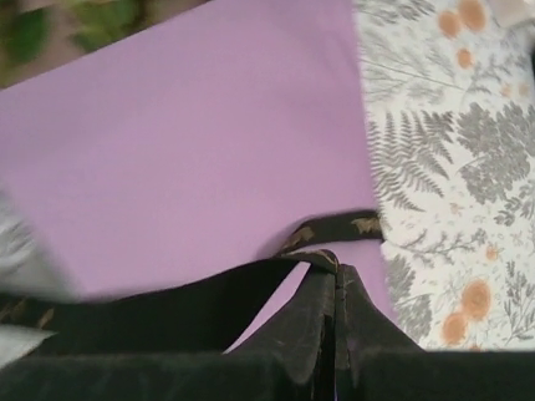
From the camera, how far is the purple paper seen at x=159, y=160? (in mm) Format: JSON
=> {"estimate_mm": 304}
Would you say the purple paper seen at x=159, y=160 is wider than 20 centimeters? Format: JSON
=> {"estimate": false}
